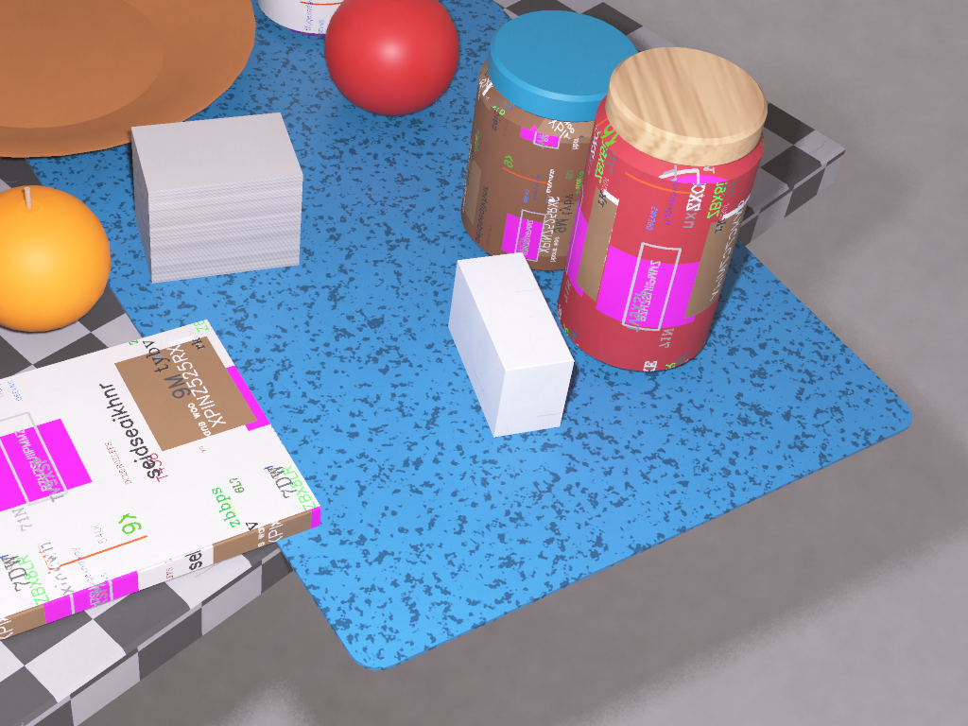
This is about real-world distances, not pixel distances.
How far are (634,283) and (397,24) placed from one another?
0.693ft

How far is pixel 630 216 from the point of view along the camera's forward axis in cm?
69.5

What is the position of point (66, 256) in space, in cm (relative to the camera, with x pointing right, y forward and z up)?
(-18.1, 70.3, 4.6)

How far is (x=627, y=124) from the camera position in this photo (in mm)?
673

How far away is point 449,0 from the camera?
964 mm

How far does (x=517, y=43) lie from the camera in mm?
751

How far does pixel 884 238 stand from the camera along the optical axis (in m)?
2.085

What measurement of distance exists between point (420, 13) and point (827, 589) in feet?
3.314

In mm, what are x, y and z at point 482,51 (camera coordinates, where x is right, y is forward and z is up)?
(-1, 931, 179)

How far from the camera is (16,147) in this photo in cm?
79.5

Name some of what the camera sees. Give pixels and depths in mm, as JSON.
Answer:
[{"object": "jar", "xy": [661, 207], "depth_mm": 685}]

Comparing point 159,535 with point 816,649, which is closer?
point 159,535

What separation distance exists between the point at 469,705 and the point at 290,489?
0.896 m

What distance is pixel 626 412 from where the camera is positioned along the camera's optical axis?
744 millimetres

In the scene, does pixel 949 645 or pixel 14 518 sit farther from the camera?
pixel 949 645

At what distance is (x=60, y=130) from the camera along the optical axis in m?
0.828

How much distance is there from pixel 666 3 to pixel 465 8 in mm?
1518

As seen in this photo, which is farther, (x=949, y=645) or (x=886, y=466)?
(x=886, y=466)
